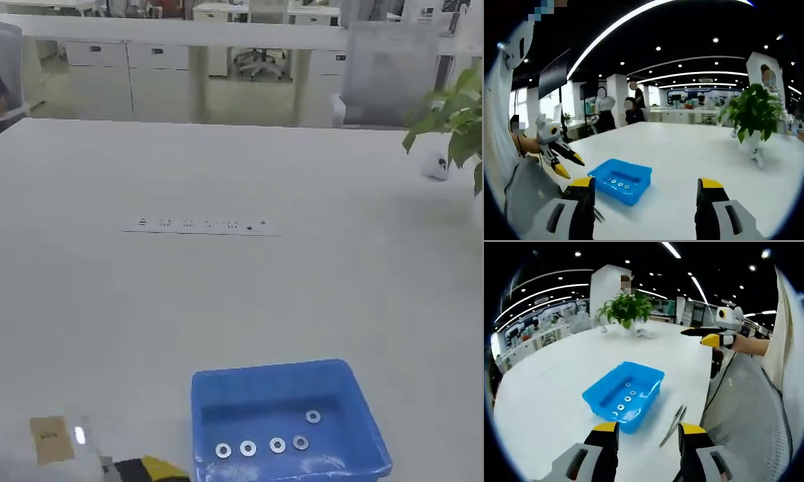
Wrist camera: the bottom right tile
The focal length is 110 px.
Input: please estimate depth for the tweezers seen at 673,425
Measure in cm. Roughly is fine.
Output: Depth: 20 centimeters.
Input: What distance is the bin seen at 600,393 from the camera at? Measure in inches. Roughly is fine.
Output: Roughly 9 inches from the viewpoint.
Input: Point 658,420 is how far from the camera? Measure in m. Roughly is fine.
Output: Roughly 0.21 meters.
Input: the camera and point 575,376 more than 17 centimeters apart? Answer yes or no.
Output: Yes
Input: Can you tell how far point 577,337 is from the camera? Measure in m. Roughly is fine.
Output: It's about 0.72 meters away.
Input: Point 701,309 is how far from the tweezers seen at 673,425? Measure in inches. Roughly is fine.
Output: Roughly 227 inches.
